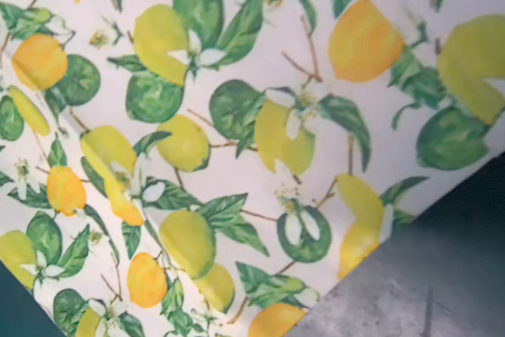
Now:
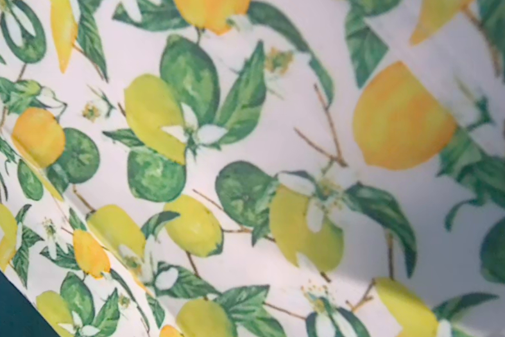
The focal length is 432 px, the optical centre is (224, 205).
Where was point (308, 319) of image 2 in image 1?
[279, 220]
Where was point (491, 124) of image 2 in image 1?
[427, 42]
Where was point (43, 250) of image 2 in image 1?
[11, 191]
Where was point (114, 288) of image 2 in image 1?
[86, 224]
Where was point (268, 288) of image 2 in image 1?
[246, 196]
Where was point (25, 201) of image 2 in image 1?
out of view
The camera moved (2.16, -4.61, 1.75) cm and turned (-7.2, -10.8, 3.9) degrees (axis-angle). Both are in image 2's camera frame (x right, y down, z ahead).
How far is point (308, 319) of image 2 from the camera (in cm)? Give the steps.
In image 1: (279, 220)
Lens distortion: small, but non-square pixels can throw off triangulation
Depth ≈ 12.7 cm
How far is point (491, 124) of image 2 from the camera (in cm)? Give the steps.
In image 1: (427, 42)
Lens distortion: small, but non-square pixels can throw off triangulation
Depth ≈ 8.8 cm
